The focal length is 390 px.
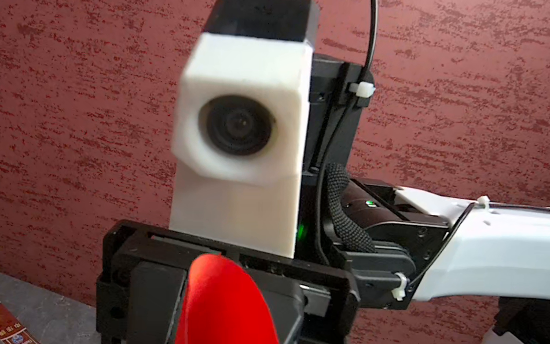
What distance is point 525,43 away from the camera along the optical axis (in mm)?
649

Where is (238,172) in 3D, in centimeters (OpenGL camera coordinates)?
(-1.1, 0.0, -11.6)

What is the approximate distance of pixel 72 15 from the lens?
0.589m

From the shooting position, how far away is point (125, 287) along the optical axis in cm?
13.8

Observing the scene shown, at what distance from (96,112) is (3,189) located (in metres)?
0.249

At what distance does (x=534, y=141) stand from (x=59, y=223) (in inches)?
30.03

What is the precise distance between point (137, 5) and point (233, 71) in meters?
0.573

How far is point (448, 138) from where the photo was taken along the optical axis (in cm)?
67.4

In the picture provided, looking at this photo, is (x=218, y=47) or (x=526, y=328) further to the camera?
(x=526, y=328)

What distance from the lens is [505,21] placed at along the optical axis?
640 millimetres

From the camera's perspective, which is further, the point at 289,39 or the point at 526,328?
the point at 526,328

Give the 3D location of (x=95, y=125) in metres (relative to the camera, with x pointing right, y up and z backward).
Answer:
(-0.307, 0.078, -0.631)

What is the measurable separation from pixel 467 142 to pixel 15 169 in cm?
74.2

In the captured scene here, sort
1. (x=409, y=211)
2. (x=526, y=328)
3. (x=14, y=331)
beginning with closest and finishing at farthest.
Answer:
(x=409, y=211)
(x=526, y=328)
(x=14, y=331)

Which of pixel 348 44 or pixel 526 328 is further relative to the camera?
pixel 348 44

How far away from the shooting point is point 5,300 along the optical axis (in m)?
0.603

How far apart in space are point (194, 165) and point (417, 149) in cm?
60.5

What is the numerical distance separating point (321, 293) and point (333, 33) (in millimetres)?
529

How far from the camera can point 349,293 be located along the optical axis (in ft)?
0.513

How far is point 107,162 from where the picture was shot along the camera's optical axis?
0.648 meters

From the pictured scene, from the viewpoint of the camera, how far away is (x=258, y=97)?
103 millimetres

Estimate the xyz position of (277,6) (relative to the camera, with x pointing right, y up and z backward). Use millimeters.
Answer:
(-1, 43, -121)

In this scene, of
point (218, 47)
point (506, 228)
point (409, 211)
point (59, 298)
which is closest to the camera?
point (218, 47)
